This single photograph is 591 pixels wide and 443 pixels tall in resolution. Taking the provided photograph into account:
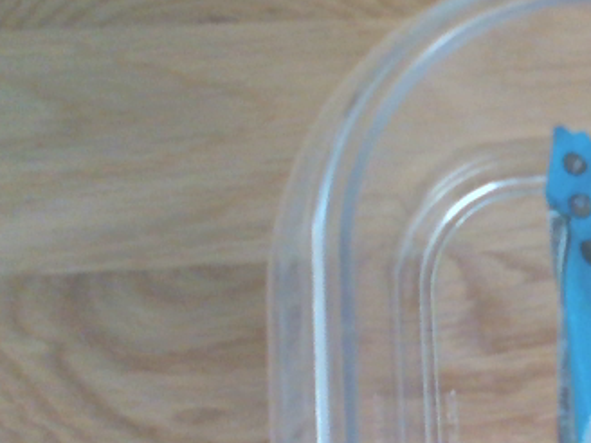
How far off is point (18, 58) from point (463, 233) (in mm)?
100

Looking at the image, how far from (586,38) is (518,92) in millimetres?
19

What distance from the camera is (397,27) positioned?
232mm

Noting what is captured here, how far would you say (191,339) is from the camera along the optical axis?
226 mm

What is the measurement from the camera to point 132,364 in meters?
0.226

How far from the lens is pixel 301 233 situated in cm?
22.7

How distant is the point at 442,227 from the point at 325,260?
0.025 metres

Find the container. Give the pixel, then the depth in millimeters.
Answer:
[312, 307], 225 millimeters

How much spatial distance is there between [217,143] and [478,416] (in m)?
0.078

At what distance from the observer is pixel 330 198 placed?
8.98 inches

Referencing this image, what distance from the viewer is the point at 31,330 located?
22.9cm

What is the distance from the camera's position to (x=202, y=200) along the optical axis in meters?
0.230

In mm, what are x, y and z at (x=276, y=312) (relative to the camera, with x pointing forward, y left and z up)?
(225, 4, -19)

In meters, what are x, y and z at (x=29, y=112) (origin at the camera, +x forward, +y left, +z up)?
(0.234, 0.055, 0.023)

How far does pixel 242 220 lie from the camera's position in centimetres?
22.8
